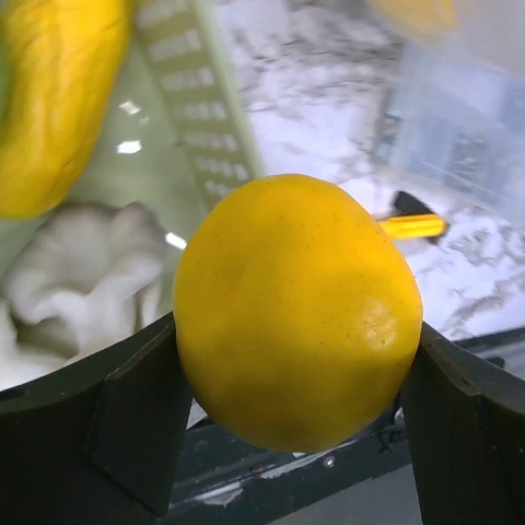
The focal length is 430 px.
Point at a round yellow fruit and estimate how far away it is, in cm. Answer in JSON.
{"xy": [300, 305], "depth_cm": 9.5}
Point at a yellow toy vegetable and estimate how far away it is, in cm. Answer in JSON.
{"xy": [66, 44], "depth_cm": 17.3}
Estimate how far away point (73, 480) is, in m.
0.072
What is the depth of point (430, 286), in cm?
43.7
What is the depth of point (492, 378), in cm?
8.6
